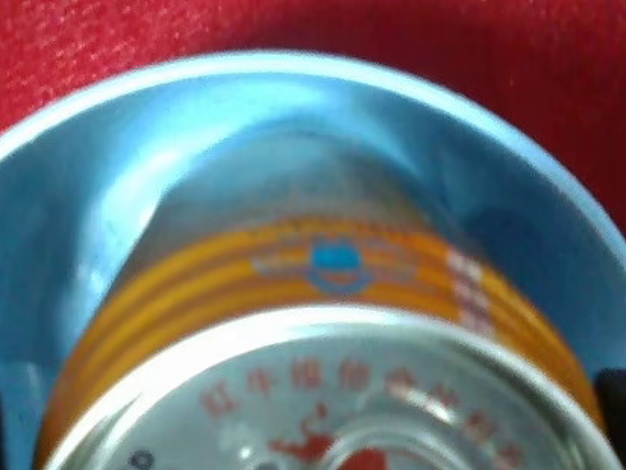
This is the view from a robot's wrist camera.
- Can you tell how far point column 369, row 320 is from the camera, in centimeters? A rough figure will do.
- Depth: 8 centimeters.
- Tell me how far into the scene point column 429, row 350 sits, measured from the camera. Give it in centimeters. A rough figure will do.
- Point column 429, row 350 sits about 9 centimeters away.
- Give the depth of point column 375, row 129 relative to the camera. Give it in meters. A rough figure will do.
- The depth is 0.17 meters.
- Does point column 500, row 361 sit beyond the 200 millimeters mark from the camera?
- no
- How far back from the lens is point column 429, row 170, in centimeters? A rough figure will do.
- It's roughly 17 centimeters from the lens.
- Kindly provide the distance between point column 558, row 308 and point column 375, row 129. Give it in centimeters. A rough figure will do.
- Best guess: 5 centimeters.
